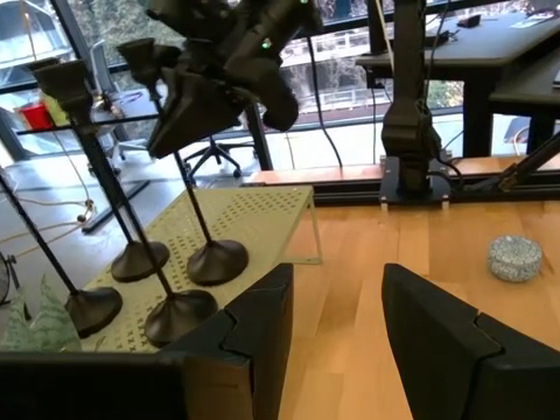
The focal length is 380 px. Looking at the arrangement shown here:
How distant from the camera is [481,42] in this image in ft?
3.39

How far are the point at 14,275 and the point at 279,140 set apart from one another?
2029 mm

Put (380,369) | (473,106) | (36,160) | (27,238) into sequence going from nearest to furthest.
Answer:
(380,369) → (473,106) → (27,238) → (36,160)

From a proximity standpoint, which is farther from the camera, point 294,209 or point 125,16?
point 125,16

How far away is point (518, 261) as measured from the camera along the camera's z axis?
1.520ft

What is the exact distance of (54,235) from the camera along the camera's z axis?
9.423 feet

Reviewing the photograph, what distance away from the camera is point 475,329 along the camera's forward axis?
65mm

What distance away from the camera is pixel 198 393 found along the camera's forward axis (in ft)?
0.12

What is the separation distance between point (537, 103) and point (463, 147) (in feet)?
0.68

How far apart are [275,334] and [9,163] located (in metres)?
5.14

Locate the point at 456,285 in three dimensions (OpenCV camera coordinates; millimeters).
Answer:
(243, 103, 503)

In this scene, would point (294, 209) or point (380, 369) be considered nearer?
point (380, 369)

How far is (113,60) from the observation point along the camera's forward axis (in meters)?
3.60

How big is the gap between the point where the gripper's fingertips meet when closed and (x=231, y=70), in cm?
25.9

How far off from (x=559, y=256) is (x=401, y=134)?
0.29m

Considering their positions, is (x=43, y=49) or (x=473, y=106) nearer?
(x=473, y=106)

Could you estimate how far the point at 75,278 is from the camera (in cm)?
231.3

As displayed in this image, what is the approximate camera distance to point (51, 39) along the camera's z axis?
3639 millimetres

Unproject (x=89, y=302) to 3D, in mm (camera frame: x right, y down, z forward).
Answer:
(-193, 94, 392)

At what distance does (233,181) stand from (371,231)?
95.36 inches

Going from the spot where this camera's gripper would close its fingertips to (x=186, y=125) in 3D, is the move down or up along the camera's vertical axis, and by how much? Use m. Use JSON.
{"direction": "up", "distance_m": 0.093}

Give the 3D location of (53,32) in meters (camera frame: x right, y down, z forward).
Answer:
(-2.093, -1.647, 3.610)

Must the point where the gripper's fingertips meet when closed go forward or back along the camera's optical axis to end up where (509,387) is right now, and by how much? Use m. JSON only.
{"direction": "back", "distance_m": 0.060}

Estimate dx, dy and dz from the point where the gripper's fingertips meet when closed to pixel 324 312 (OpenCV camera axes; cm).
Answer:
(4.6, 12.0, 40.8)

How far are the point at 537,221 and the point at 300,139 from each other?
2728mm

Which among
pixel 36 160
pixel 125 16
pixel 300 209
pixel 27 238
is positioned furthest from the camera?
pixel 36 160

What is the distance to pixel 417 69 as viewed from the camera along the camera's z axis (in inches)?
22.69
